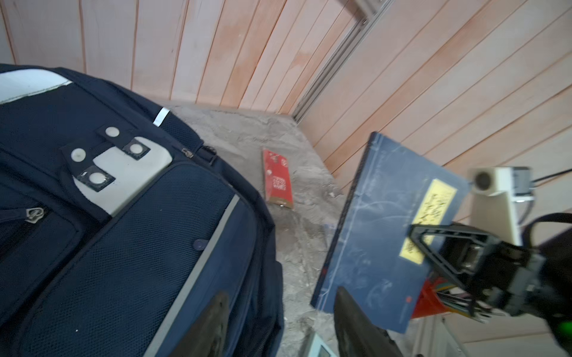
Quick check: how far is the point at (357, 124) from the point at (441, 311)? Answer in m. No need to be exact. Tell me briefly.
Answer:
I get 0.53 m.
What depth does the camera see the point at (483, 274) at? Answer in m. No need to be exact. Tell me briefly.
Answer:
The camera is 0.22 m from the point at (483, 274).
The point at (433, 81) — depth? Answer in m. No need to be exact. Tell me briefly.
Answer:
The camera is 0.55 m from the point at (433, 81).
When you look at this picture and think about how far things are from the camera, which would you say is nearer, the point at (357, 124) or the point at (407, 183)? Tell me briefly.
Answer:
The point at (407, 183) is nearer.
